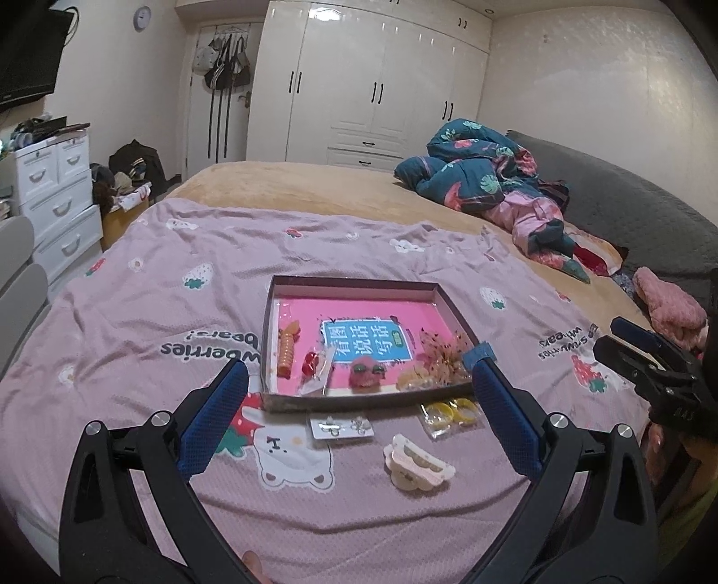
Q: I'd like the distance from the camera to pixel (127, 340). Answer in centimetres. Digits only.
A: 27.8
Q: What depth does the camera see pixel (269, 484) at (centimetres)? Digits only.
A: 19.9
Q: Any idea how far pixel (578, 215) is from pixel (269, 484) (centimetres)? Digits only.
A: 196.0
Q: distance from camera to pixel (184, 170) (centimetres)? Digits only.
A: 266.4
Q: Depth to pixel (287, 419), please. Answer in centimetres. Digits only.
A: 27.1
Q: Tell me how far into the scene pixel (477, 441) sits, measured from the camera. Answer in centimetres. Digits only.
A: 27.6
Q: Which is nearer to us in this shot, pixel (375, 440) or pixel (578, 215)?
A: pixel (375, 440)
